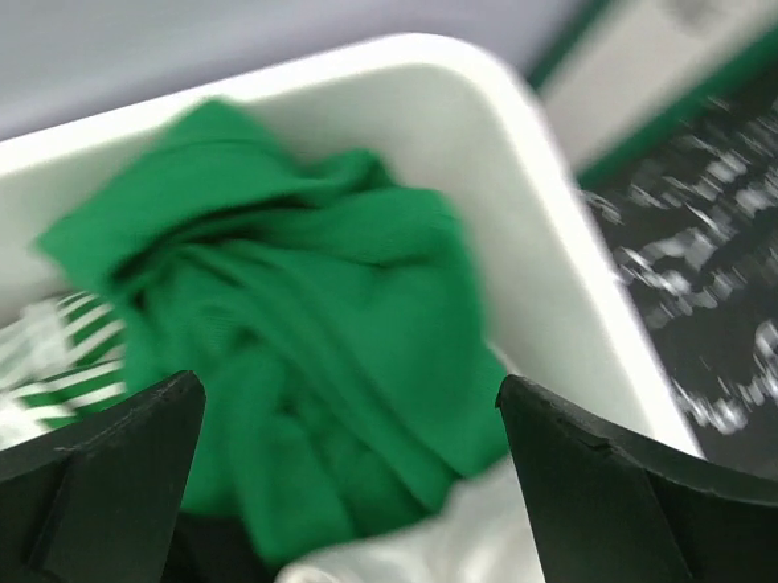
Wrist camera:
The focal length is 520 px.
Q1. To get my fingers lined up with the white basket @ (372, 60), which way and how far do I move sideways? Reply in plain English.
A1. 0.6 cm right or so.

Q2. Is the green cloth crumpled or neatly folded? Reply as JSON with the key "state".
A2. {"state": "crumpled"}

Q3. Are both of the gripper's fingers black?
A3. Yes, both are black.

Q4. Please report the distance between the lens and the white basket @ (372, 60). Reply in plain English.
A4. 18.8 cm or so.

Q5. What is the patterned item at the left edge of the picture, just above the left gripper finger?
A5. Green-and-white striped fabric

